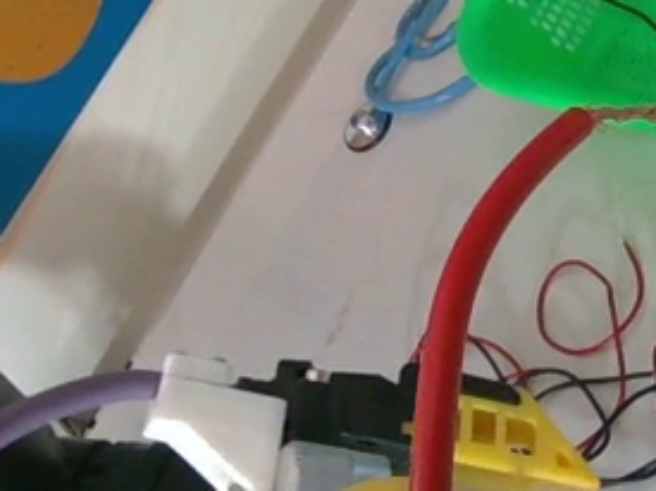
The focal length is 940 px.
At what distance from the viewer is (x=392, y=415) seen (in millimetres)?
262

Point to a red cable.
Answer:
(475, 263)

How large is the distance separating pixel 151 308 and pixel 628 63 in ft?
1.56

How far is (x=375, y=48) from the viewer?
0.79 meters

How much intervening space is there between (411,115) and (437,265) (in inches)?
5.62

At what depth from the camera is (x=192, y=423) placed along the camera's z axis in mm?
210

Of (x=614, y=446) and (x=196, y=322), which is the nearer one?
(x=614, y=446)

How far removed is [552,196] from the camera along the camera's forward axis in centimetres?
59.2

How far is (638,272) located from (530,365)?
84 millimetres

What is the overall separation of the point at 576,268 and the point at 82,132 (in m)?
0.45

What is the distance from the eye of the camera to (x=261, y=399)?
214 millimetres

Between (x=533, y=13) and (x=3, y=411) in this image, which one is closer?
(x=3, y=411)

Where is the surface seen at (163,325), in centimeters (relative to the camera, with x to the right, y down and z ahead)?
(-13.9, 6.7, 82.2)

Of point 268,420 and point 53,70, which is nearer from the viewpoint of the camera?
point 268,420

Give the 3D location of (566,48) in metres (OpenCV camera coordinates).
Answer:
(0.159, -0.131, 0.608)

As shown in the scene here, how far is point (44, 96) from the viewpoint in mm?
784

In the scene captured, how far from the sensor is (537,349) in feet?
1.81

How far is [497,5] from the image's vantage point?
1.879 feet
